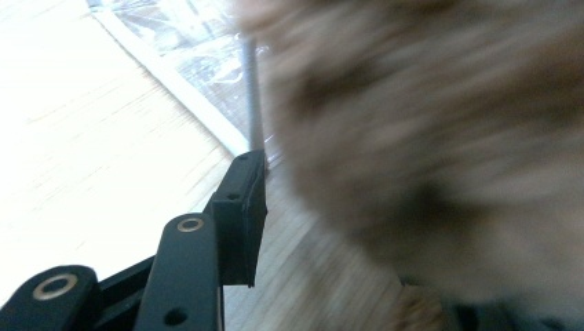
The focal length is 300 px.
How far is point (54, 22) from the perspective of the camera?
0.229 m

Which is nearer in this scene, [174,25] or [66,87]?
[66,87]

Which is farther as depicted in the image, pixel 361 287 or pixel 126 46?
pixel 126 46

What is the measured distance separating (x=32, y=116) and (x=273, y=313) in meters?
0.181

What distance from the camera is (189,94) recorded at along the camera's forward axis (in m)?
0.182

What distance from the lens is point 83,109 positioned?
0.180 m

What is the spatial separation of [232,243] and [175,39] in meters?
0.191

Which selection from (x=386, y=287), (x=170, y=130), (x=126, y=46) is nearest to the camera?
(x=386, y=287)

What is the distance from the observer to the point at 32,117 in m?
0.176

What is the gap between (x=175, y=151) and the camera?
0.533ft

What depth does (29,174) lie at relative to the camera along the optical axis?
0.155 meters

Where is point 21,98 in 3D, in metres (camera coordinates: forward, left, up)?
(0.185, 0.168, 0.042)

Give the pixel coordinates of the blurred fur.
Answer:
(427, 138)

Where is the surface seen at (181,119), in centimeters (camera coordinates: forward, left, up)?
(17.5, 6.5, 2.7)

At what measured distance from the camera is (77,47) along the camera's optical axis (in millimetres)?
212

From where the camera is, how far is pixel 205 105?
178 mm

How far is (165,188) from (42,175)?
2.65 inches

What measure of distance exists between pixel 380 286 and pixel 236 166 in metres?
0.079
